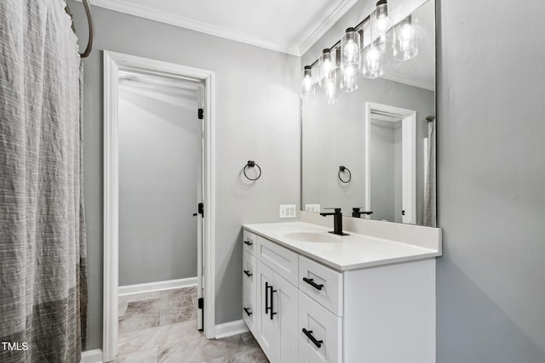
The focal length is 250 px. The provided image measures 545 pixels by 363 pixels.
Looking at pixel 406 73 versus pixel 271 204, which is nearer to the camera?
pixel 406 73

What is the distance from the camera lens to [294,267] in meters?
1.24

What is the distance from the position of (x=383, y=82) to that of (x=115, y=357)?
2502 millimetres

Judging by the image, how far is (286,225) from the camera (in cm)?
204

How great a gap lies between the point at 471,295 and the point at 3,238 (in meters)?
1.64

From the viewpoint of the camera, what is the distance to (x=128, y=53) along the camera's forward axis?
1758mm

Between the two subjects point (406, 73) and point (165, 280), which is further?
point (165, 280)

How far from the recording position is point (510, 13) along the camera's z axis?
917 millimetres

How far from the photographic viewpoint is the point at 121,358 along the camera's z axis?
169 cm

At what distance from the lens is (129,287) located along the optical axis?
8.98 feet

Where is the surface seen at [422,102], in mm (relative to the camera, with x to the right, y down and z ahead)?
(753, -397, 1237)

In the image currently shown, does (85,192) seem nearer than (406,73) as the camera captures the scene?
No

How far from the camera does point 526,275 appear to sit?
86 centimetres

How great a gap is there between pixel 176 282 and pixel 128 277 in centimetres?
52

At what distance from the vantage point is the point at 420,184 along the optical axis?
1255 millimetres

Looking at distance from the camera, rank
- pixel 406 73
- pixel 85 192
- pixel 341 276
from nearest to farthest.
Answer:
pixel 341 276 < pixel 406 73 < pixel 85 192

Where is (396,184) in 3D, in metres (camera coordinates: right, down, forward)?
(0.71, 0.02, 1.42)

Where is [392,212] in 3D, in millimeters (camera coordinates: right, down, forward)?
(681, 178, 1397)

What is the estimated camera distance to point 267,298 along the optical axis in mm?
1505

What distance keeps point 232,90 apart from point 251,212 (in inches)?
40.3

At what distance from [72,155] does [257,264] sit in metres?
1.21

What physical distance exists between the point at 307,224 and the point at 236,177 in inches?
28.7

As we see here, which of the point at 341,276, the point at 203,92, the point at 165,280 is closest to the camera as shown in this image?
the point at 341,276
